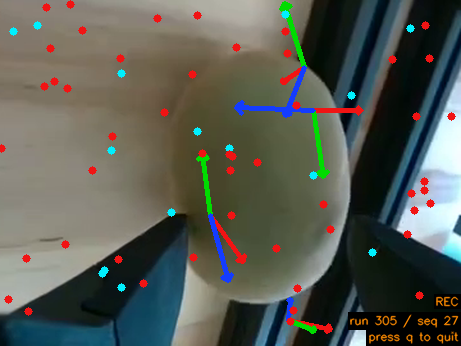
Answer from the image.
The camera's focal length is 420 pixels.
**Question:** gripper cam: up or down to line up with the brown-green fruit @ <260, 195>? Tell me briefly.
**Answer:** In the picture, up.

